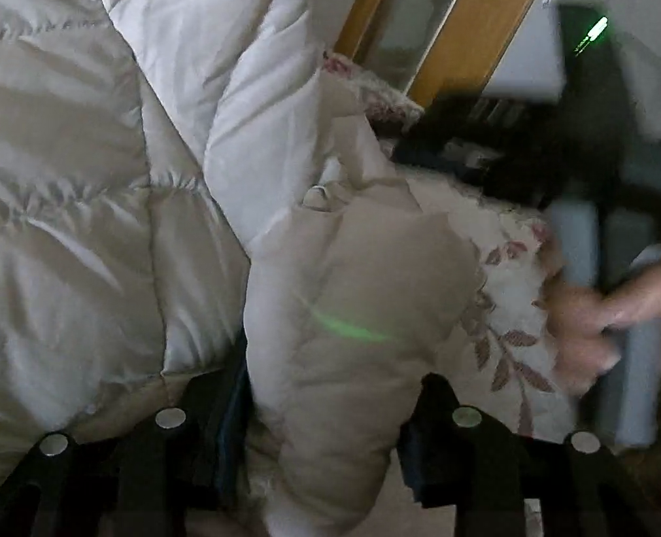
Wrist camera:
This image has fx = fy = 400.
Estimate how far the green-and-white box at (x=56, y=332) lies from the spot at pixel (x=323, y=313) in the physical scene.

green-and-white box not visible

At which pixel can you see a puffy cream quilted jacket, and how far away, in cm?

(x=28, y=143), 9.8 centimetres

